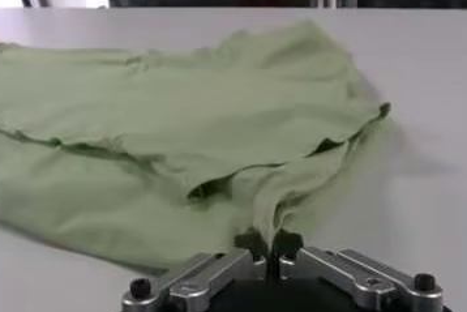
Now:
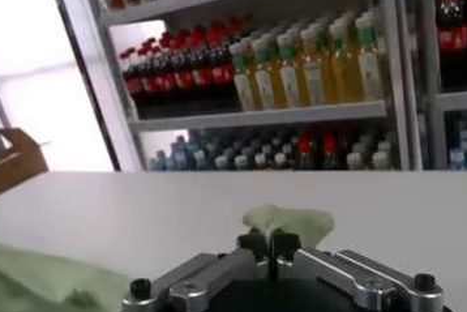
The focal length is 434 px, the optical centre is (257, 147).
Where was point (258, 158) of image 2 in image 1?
hidden
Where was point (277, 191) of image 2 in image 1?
[220, 18]
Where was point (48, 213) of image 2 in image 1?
out of view
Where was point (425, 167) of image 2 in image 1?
hidden
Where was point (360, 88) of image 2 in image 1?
out of view
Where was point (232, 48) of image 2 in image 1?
out of view
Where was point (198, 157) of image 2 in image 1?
hidden
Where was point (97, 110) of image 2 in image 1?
out of view
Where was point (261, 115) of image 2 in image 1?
out of view
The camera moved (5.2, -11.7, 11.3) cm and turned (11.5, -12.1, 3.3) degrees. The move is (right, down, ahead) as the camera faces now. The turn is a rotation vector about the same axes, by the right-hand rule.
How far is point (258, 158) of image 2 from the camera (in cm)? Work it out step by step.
In image 1: hidden, so can't triangulate
Estimated depth: about 128.9 cm
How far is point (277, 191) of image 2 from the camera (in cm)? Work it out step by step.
In image 1: (220, 18)
Lens distortion: small
Without the rotation = (220, 18) rotated by (-11.5, 12.1, -3.3) degrees = (307, 108)
Disparity in y = 108 - 191 = -83 px
Pixels from centre = 108 - 147 = -39 px
Depth = (focal length * move down - pixels from centre * move ahead) / disparity = (434 * (-11.7) - (-39) * 11.3) / (-83) = (-5077.8 - (-440.7)) / (-83) = -4637.1 / (-83) = 55.9 cm
